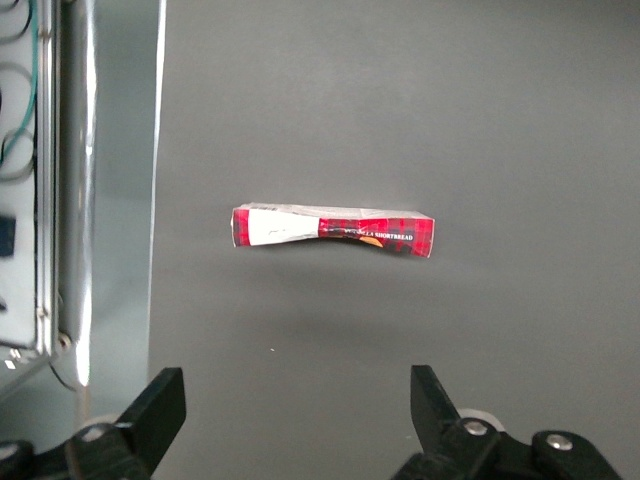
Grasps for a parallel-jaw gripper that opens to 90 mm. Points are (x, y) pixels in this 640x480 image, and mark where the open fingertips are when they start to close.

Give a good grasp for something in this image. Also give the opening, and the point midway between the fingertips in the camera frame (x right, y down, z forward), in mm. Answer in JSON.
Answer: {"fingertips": [[331, 242], [333, 204]], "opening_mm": 42, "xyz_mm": [11, -24, 429]}

